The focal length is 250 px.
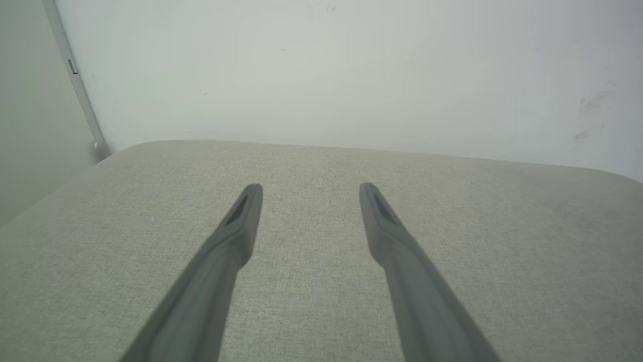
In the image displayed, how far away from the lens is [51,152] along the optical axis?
22.86 inches

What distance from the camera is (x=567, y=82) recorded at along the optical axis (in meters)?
0.599

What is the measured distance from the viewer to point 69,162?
63.0cm

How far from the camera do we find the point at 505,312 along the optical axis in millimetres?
209

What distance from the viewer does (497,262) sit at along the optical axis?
0.826ft

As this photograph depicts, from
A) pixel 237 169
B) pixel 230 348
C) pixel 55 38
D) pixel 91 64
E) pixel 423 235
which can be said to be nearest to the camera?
pixel 230 348

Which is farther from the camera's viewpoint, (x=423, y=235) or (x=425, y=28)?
(x=425, y=28)

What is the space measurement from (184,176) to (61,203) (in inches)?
6.06

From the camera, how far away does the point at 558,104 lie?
2.063 ft

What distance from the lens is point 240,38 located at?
0.580 metres

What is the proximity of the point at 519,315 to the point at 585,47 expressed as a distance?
72.6cm

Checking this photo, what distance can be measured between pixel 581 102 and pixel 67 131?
1376 millimetres

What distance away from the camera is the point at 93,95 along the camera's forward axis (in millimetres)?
665

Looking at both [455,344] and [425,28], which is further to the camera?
[425,28]

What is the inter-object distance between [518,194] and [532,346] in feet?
0.804

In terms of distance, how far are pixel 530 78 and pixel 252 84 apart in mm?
707

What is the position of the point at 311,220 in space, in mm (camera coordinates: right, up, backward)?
(-13, -56, -289)

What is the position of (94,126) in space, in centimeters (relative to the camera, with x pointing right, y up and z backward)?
(-67.4, 13.7, -69.7)

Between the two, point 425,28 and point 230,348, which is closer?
point 230,348

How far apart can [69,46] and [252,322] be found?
2.799ft

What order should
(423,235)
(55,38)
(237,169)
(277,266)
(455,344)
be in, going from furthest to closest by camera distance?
(55,38) > (237,169) > (423,235) > (277,266) > (455,344)

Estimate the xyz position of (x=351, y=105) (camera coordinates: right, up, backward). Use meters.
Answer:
(0.079, 0.180, -0.651)

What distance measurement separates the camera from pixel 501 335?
0.635 feet
